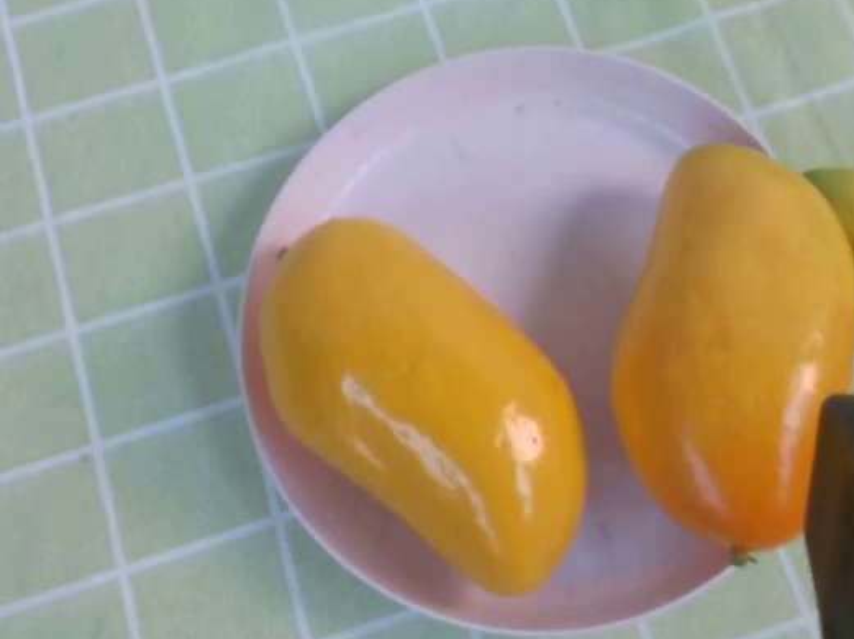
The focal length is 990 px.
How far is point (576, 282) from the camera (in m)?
0.328
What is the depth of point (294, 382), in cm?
27.5
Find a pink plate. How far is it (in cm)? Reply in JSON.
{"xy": [522, 161], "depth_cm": 34.1}
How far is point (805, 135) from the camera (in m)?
0.344
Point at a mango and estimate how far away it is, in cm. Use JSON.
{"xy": [402, 377], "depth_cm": 26.6}
